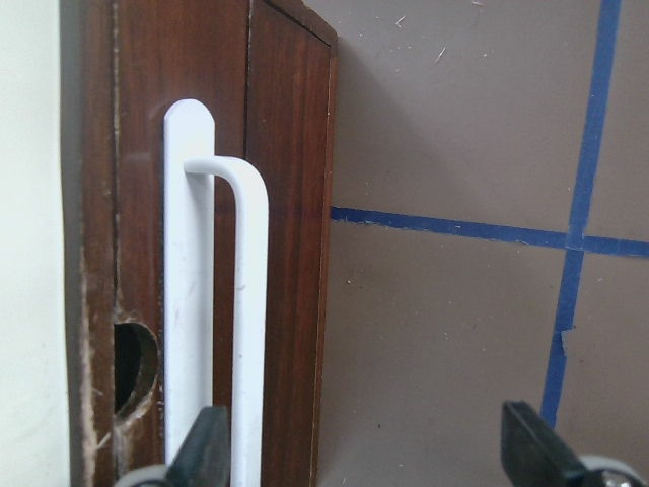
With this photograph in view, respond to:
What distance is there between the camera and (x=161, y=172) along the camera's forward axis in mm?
177

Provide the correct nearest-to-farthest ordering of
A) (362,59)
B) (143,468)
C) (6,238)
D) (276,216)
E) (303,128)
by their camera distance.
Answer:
(6,238) → (143,468) → (276,216) → (303,128) → (362,59)

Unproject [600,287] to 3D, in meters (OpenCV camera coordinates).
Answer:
(0.161, 0.025, 0.275)

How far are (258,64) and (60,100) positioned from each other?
0.357ft

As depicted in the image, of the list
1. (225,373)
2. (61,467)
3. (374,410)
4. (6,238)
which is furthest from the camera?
(374,410)

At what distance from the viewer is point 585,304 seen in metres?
0.28

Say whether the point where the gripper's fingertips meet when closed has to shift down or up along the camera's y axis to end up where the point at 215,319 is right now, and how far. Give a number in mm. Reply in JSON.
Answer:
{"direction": "up", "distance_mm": 24}

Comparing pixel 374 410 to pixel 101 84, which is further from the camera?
pixel 374 410

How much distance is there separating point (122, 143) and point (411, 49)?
211mm

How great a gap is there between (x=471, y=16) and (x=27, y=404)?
29.7cm

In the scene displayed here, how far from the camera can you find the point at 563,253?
0.921ft

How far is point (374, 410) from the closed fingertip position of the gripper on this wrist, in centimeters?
19.3

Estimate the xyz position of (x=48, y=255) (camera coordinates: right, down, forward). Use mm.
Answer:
(-86, 3, 146)

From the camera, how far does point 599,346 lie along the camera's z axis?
10.96 inches

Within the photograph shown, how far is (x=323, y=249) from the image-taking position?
33.3 cm

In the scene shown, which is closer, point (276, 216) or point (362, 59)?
point (276, 216)

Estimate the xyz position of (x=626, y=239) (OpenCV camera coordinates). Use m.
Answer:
(0.171, -0.003, 0.267)

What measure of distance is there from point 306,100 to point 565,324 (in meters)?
0.21

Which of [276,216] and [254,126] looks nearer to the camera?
[254,126]

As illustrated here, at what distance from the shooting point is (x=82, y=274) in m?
0.15

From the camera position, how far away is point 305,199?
29.6 cm

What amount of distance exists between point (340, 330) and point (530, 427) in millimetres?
223

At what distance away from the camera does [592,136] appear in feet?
0.88

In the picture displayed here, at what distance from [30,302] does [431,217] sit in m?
0.23

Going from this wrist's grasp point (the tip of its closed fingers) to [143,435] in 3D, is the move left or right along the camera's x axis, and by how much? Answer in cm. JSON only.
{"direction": "left", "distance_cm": 8.3}

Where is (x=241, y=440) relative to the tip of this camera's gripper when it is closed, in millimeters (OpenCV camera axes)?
(-46, 21, 30)

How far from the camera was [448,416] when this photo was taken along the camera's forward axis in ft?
1.05
